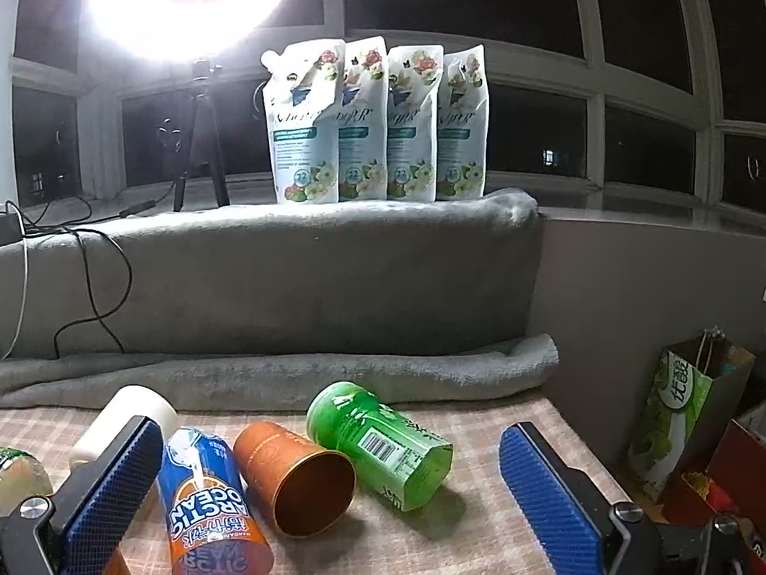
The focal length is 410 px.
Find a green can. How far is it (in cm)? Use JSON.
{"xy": [400, 460], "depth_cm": 27.0}
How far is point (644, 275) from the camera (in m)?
0.437
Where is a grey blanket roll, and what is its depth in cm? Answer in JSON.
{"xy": [357, 278], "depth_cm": 42.7}
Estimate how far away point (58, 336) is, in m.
0.435
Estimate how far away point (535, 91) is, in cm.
106.4
